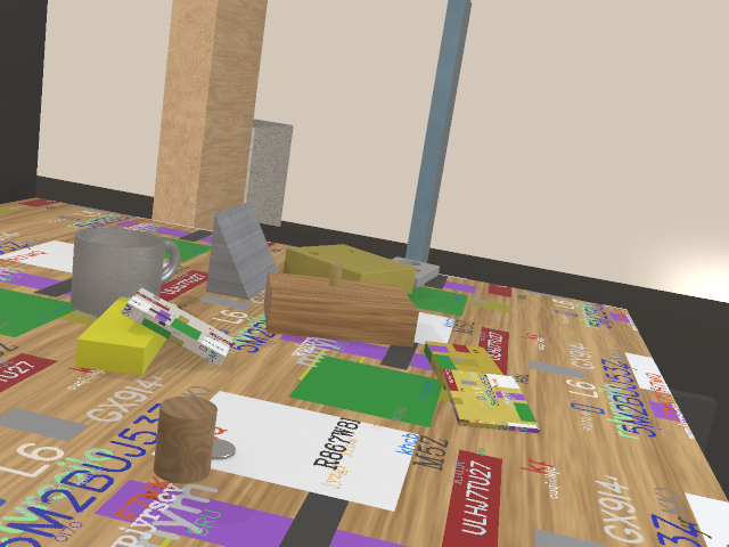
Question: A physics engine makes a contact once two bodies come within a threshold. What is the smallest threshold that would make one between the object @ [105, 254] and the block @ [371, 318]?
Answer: 83mm.

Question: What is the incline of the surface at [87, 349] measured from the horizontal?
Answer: 90°.

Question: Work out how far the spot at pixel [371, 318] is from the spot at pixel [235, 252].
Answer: 170mm.

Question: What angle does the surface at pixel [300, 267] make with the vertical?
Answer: 0°.

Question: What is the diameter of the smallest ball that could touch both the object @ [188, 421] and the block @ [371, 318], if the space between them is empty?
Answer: 249mm.

